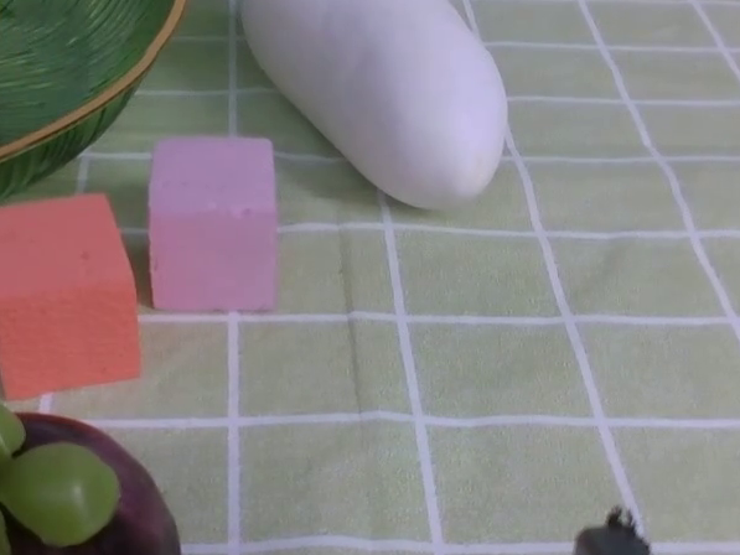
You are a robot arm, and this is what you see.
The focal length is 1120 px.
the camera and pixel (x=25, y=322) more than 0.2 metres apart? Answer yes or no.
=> Yes
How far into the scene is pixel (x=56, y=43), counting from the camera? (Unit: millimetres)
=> Close to 402 millimetres.
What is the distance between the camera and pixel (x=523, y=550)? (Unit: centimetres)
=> I'd say 26.0 centimetres.
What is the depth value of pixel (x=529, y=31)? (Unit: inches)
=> Looks like 17.6 inches.
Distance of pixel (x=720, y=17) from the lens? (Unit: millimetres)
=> About 466 millimetres.
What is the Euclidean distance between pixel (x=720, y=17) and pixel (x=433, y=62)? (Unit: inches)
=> Estimated: 7.4 inches.
